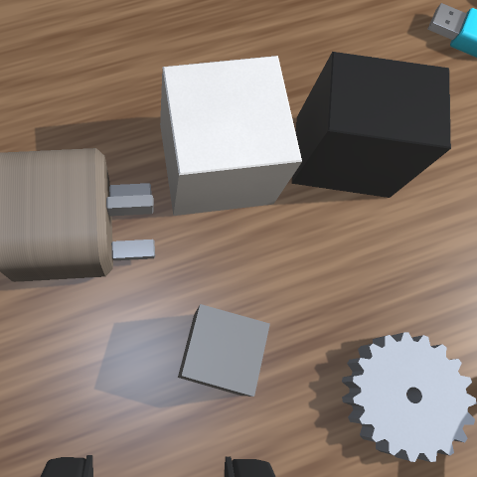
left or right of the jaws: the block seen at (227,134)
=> right
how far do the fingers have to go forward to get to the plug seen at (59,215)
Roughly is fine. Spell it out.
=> eight centimetres
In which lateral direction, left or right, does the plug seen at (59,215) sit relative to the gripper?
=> left
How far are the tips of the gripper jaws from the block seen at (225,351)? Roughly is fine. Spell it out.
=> seven centimetres
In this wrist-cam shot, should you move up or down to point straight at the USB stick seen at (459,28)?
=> up
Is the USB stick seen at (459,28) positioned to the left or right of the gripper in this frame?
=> right
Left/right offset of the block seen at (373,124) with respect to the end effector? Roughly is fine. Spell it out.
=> right seven centimetres
